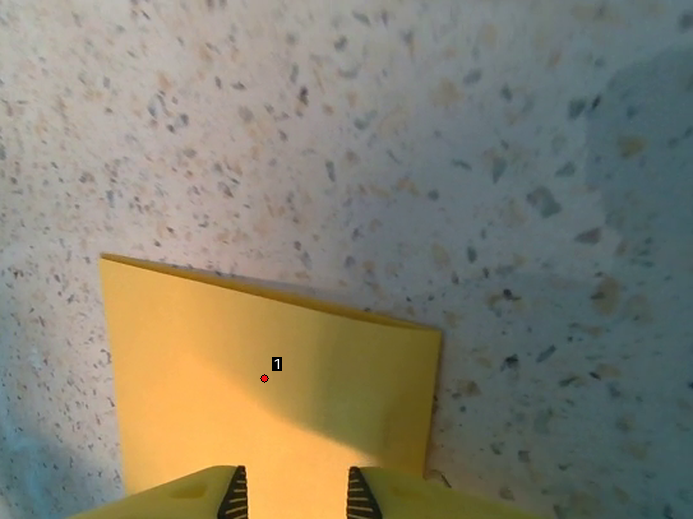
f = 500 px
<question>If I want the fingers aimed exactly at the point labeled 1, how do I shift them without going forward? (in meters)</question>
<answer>Left: 0.007m, up: 0.008m.</answer>
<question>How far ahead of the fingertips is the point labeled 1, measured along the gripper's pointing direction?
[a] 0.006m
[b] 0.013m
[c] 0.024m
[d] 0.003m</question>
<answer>c</answer>
